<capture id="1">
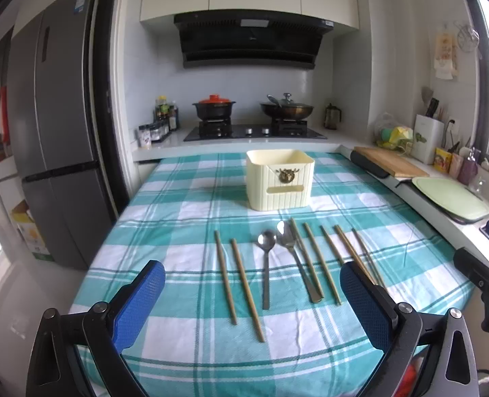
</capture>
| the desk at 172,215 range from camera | 515 mm. |
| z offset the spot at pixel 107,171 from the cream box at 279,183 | 348 mm. |
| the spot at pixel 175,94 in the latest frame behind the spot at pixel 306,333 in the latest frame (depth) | 1040 mm. |
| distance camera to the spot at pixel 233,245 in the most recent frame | 417 mm. |
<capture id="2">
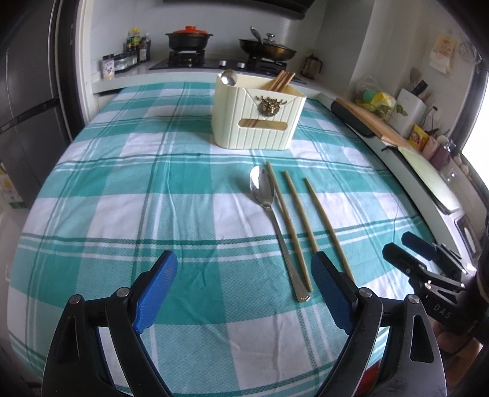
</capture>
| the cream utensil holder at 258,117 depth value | 312 mm. |
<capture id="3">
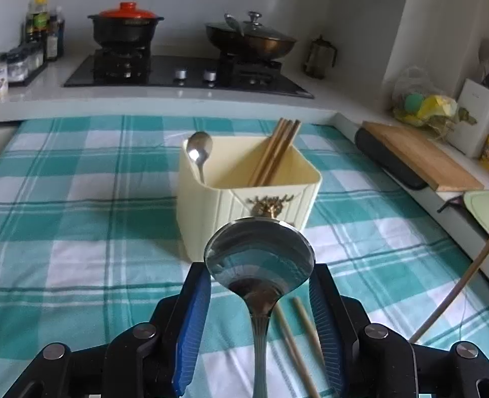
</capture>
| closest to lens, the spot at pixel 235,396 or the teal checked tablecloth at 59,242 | The spot at pixel 235,396. |
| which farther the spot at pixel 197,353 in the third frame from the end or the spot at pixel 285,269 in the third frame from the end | The spot at pixel 285,269 in the third frame from the end. |
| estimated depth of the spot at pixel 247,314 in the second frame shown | 168 mm. |
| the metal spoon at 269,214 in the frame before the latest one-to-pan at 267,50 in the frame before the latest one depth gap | 435 mm. |
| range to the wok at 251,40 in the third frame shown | 855 mm. |
